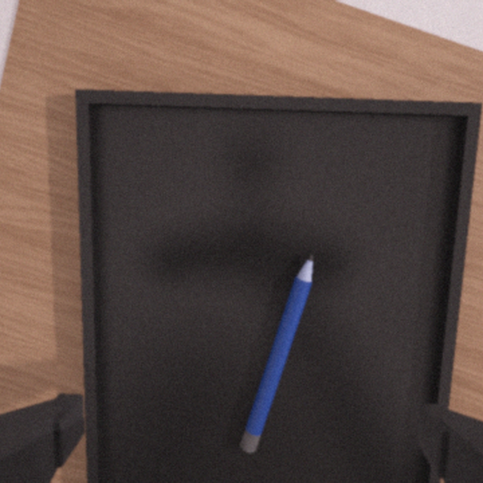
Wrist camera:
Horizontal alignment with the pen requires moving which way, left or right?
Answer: right
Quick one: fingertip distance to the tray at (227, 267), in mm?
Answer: 100 mm
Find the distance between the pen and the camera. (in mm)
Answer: 235 mm
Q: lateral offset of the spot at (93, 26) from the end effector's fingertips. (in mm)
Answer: left by 76 mm
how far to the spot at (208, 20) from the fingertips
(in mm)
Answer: 177 mm
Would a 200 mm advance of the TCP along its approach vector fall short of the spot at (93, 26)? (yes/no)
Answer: no
